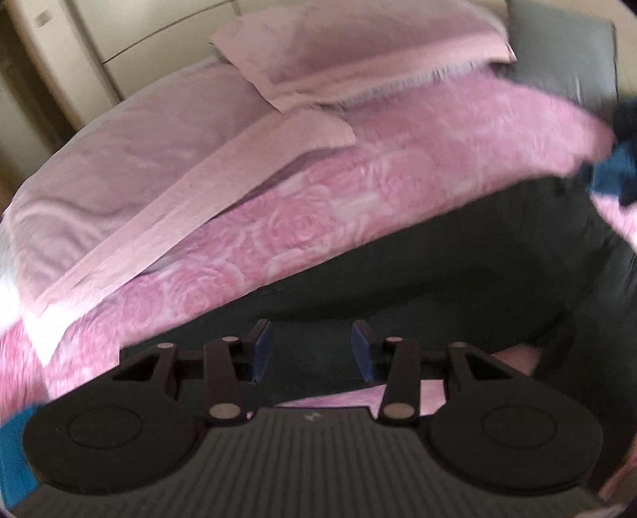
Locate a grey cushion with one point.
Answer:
(565,51)

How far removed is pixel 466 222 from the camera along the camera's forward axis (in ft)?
1.294

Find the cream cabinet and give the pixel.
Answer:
(80,47)

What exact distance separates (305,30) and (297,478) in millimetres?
664

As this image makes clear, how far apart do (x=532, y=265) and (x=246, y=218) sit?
0.443 metres

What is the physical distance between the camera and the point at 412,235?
1.314ft

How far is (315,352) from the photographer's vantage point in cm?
32.5

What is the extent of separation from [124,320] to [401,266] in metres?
0.435

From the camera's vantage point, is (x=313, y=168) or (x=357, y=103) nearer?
(x=313, y=168)

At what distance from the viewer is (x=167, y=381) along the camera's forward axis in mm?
71

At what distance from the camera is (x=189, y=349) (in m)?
0.358

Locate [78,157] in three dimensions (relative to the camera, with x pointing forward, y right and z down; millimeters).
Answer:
(422, -462, -192)

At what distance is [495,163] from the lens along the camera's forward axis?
0.481m

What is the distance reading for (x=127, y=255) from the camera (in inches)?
16.05

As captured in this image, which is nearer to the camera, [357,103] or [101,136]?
[101,136]

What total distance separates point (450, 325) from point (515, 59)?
0.846 metres

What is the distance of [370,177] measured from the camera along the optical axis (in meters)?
0.499

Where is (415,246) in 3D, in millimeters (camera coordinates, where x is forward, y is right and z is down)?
(388, 137, -13)
